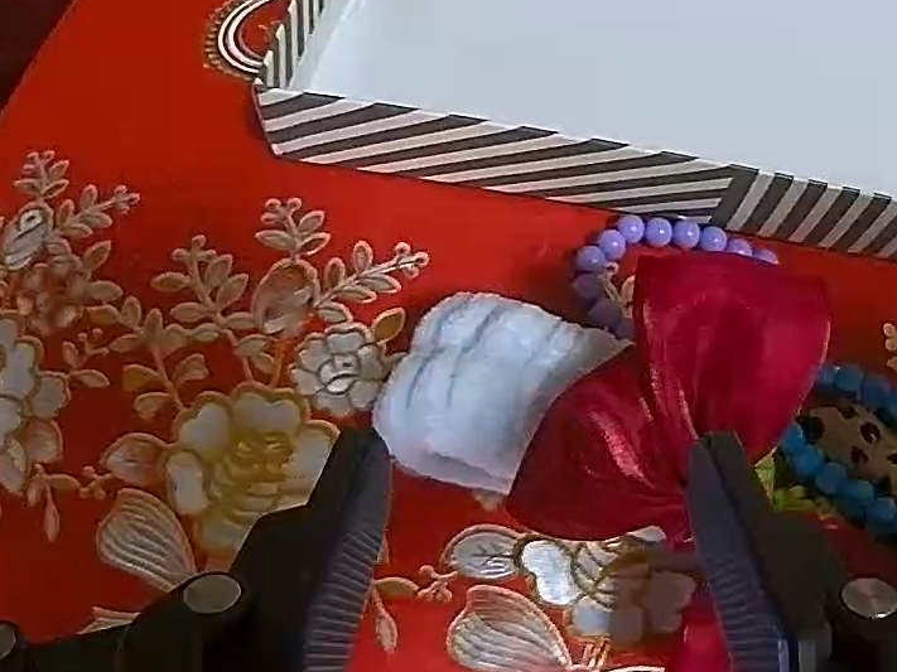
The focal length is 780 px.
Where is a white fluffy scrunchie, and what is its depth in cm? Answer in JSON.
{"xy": [468, 388], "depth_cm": 18.2}
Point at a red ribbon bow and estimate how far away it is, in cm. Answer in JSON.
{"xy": [723, 347], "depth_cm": 16.9}
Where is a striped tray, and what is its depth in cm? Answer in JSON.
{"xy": [493, 154], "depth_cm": 23.0}
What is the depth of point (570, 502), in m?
0.169
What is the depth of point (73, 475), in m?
0.194
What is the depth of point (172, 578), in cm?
18.5
